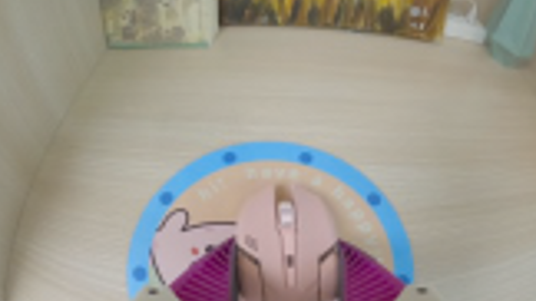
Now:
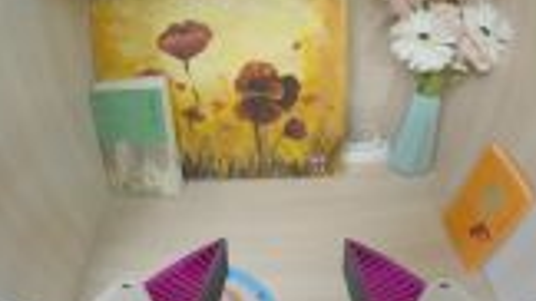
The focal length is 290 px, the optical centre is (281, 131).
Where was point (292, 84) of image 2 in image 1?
out of view
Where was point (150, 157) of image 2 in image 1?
out of view
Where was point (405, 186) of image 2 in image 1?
[508, 74]
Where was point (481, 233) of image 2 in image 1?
out of view
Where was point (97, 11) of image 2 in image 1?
out of view
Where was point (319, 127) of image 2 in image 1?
out of view
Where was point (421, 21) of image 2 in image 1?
out of view
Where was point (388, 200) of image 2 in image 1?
[498, 83]
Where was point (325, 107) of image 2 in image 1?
out of view
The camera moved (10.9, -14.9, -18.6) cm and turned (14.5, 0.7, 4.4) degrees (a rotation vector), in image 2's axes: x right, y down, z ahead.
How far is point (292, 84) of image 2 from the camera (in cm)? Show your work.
Same point in image 1: out of view, so can't triangulate
Depth by eye: about 51.9 cm
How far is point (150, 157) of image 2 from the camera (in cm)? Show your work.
Same point in image 1: out of view, so can't triangulate
Depth by eye: about 52.8 cm
